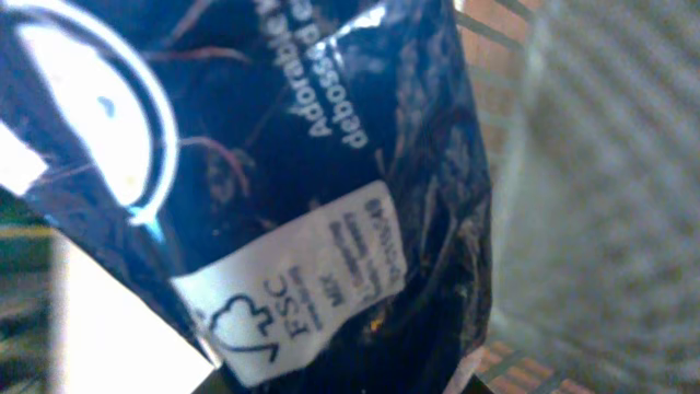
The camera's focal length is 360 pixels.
(1) Please tell me the depth of the spot at pixel [95, 373] as seen from the camera.
Solution: 28.5 centimetres.
(2) What depth would a depth sensor at the camera report for the spot at pixel [536, 241]?
Solution: 35.2 centimetres.
(3) which one closer to camera, the spot at pixel [595, 334] or the spot at pixel [511, 239]?
Solution: The spot at pixel [595, 334].
(4) Which would the camera see as farther away: the spot at pixel [679, 308] or the spot at pixel [556, 311]?
Solution: The spot at pixel [556, 311].
